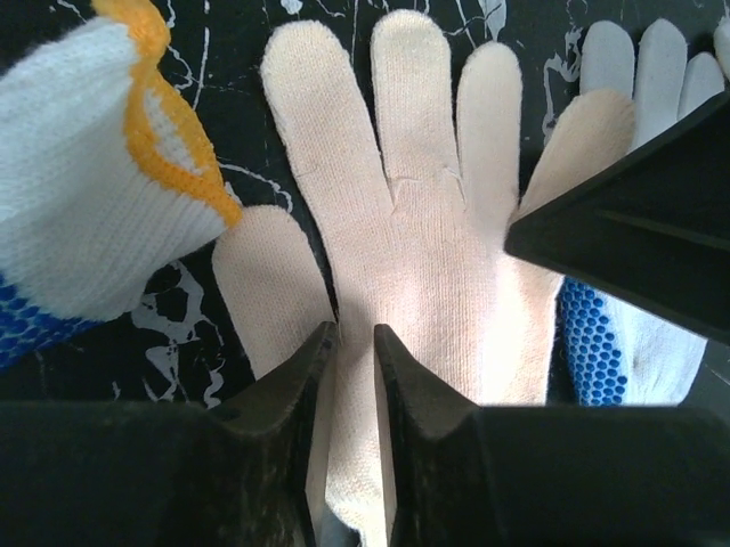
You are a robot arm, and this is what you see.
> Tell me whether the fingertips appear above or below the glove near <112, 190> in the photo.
below
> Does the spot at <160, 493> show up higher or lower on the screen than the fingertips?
lower
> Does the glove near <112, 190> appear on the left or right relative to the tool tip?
left
